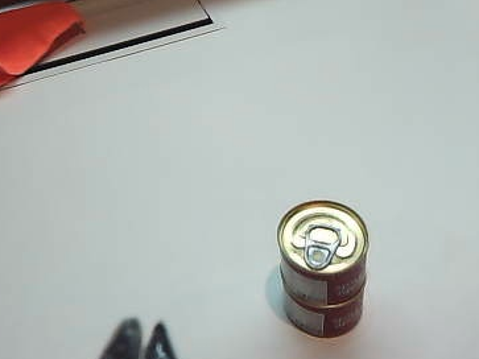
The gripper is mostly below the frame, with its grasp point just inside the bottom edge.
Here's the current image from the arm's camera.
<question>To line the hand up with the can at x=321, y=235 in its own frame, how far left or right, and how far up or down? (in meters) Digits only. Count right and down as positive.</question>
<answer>(0.080, 0.168)</answer>
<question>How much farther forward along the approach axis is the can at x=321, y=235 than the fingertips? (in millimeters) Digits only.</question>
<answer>219</answer>
